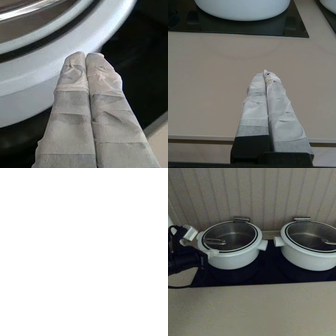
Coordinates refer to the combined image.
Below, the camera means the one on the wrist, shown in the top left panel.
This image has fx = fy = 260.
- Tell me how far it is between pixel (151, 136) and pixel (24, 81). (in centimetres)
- Roughly 19.4 centimetres in a straight line.
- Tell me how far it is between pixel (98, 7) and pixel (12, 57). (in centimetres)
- Roughly 8.1 centimetres in a straight line.
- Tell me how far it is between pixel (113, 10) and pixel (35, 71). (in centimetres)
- Roughly 8.2 centimetres in a straight line.
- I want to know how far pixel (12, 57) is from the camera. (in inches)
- Estimated at 7.0 inches.
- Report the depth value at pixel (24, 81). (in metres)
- The camera is 0.173 metres from pixel (24, 81).
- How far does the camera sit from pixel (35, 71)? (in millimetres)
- The depth is 176 millimetres.
